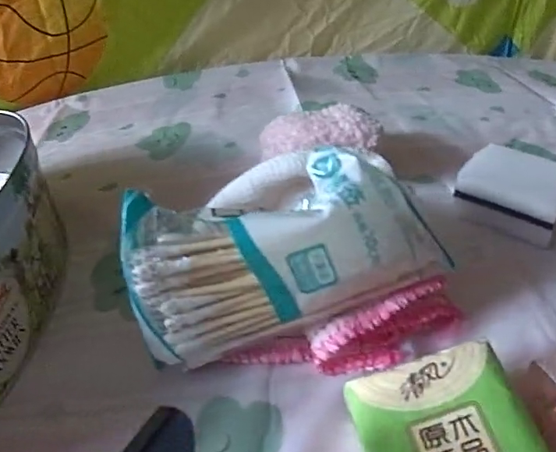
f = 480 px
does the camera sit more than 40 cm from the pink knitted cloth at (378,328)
no

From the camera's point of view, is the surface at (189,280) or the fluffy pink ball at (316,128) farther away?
fluffy pink ball at (316,128)

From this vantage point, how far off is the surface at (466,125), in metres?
0.345

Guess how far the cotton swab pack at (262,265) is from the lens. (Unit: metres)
0.155

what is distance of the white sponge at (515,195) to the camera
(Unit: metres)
0.218

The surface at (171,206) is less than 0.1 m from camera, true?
no

